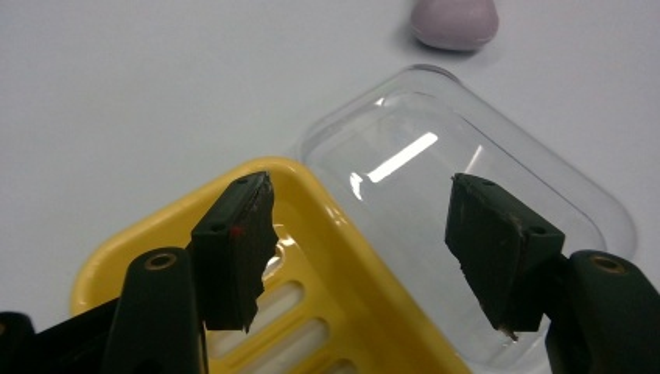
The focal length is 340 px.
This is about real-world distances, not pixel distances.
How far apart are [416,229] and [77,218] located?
164 millimetres

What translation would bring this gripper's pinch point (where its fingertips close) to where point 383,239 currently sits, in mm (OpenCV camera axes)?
(14, 16, 38)

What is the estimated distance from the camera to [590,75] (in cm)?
19.7

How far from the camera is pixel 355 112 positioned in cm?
18.9

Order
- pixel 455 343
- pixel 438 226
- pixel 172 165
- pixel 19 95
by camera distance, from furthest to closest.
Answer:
pixel 19 95 > pixel 172 165 > pixel 438 226 > pixel 455 343

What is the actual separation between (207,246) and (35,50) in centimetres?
26.2

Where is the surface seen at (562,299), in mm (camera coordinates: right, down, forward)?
(46, 22, 67)

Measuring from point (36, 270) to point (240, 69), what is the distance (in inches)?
5.83

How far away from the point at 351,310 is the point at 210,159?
106 mm

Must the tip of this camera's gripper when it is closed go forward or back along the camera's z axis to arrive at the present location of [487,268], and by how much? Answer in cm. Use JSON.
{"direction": "back", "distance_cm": 3.2}

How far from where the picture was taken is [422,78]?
20.0 cm

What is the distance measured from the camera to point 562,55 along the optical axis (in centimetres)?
20.6

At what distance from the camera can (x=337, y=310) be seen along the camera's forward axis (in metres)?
0.132

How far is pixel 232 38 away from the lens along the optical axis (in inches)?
8.96

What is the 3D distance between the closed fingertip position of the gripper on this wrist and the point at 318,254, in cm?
3.5

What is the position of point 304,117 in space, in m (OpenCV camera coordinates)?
(-0.014, -0.039, 0.189)

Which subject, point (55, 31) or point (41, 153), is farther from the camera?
point (55, 31)

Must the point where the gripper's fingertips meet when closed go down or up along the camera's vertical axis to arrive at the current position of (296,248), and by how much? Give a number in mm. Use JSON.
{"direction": "down", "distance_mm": 19}

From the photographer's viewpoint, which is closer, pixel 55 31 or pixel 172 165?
pixel 172 165

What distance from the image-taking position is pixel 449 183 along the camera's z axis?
164 mm

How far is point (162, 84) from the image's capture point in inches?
8.19

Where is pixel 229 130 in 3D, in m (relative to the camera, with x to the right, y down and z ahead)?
(-0.056, -0.032, 0.188)

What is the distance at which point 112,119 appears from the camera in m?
0.196

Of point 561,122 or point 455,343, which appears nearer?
point 455,343

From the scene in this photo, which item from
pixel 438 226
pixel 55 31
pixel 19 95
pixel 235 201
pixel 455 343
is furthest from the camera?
pixel 55 31

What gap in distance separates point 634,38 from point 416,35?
139 mm

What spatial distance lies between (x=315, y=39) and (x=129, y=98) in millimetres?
121
